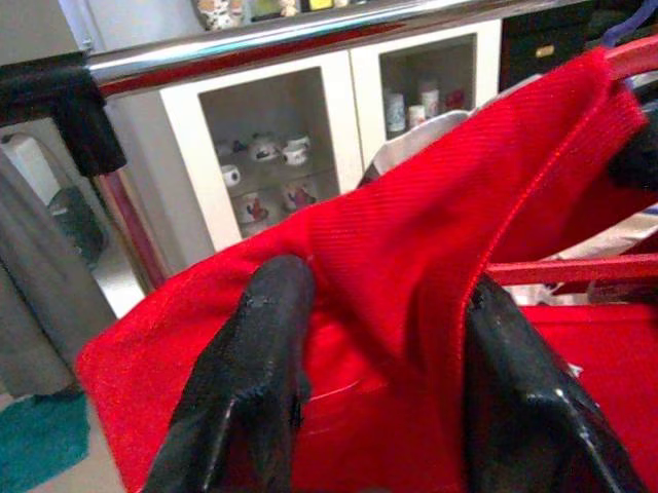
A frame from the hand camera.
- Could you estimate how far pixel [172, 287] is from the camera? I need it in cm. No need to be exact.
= 10
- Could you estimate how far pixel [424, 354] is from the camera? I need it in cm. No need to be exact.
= 8
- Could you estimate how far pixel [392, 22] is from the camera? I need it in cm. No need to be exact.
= 23
